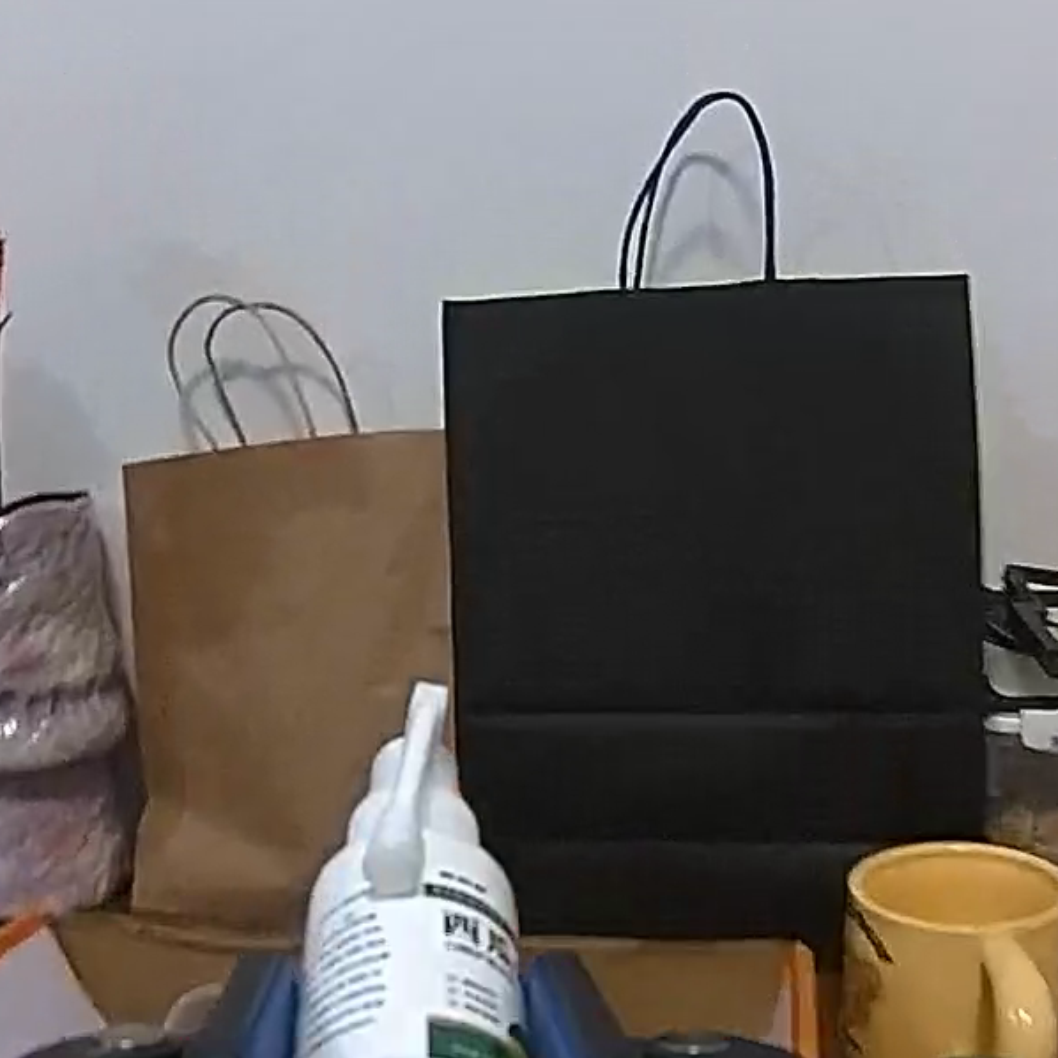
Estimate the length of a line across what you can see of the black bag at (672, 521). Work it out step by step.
Real span ≈ 24.9 cm
Edges: (450, 529), (977, 512)
Span in the image = √((977 - 450)² + (529 - 512)²) = 527 px
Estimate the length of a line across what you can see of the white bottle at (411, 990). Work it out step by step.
Real span ≈ 2.2 cm
Edges: (302, 1002), (518, 979)
Span in the image = √((518 - 302)² + (1002 - 979)²) = 217 px
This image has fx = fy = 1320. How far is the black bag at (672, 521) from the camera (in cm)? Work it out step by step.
Depth = focal length × real span / span in the image = 1320 × 24.9 / 527 = 62.4 cm
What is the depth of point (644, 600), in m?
0.609
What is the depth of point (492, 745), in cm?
64.4
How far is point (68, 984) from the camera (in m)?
0.562
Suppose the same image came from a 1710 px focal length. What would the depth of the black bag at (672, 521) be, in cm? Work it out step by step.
Depth = focal length × real span / span in the image = 1710 × 24.9 / 527 = 80.8 cm
